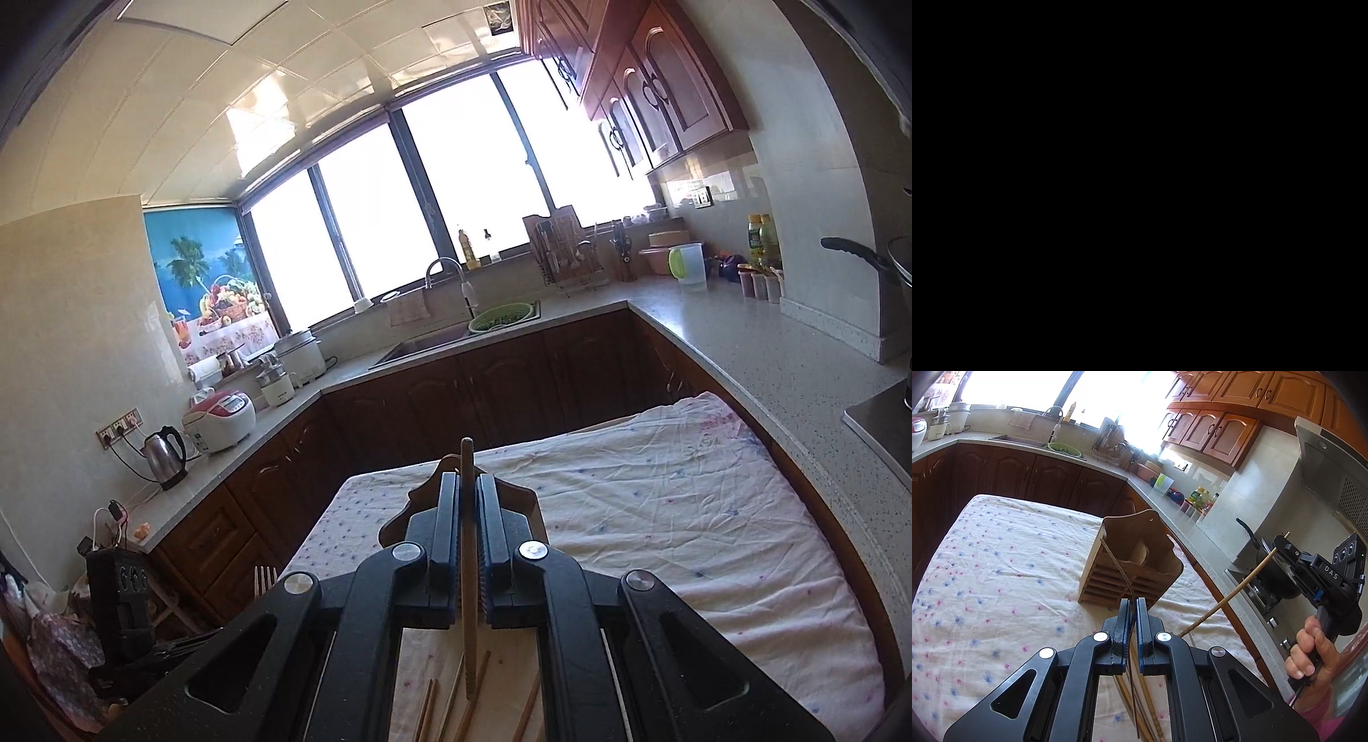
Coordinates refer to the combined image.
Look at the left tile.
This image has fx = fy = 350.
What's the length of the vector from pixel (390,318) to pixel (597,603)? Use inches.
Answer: 79.5
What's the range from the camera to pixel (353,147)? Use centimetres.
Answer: 178.9
